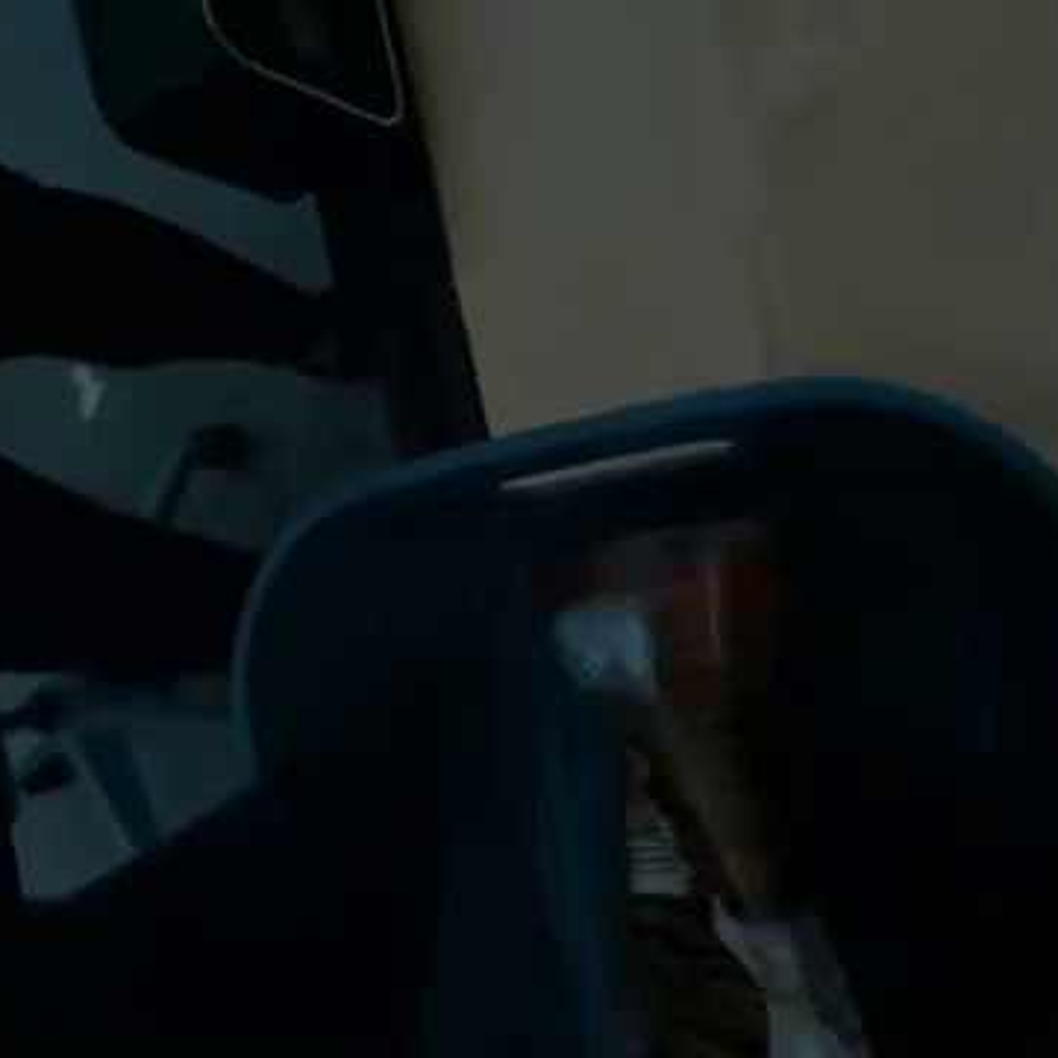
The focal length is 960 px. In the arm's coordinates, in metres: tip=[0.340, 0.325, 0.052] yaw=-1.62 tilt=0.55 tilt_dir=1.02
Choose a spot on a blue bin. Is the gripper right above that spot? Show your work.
Blue bin: pixel (365, 621)
Where the gripper would land: (670, 671)
Error right in the image ~ -0.039 m
Error up in the image ~ 0.005 m
Image right, in the arm's axes = (cos(yaw), sin(yaw)) = (cos(-1.62), sin(-1.62)) = (-0.049, -0.999)
Image up, in the arm's axes = (-sin(yaw), cos(yaw)) = (0.999, -0.049)
Move = error right * image right + error up * image up = -0.039 * (-0.049, -0.999) + 0.005 * (0.999, -0.049) = (0.007, 0.039) m
Target = tip + move = (0.340, 0.325) + (0.007, 0.039) = (0.347, 0.364) m
Distance to move = sqrt(0.007**2 + 0.039**2) = 0.040 m
Lined up (within 0.02 m)? 0.040 >= 0.02, so no
